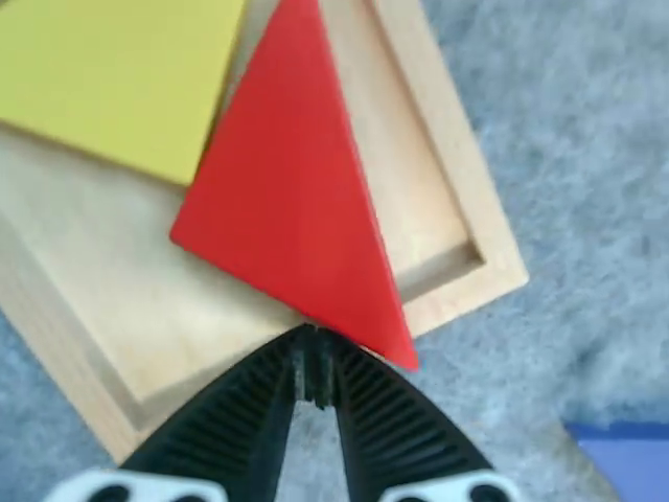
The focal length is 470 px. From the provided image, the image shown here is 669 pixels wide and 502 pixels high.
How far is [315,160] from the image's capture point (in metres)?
0.104

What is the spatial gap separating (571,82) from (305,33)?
2.63 inches

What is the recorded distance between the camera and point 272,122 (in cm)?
10.3

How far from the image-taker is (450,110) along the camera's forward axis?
113 mm

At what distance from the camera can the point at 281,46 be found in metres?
0.099

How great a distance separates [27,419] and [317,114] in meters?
0.117

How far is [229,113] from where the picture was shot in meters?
0.106

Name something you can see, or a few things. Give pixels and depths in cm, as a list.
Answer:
- yellow triangle [125,73]: 10.4 cm
- red triangle [293,220]: 10.8 cm

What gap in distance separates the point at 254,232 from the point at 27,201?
0.059 meters

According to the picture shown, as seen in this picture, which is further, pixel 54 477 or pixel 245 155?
pixel 54 477

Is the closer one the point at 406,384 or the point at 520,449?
the point at 406,384

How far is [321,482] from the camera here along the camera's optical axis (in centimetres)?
14.1

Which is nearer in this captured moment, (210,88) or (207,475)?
(207,475)

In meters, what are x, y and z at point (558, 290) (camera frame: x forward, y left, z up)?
(0.130, -0.058, -0.010)

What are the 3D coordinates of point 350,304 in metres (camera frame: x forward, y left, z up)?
(0.112, -0.001, -0.013)

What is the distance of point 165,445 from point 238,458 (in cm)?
1.3

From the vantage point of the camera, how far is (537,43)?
0.115m

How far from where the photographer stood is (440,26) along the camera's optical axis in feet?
0.370
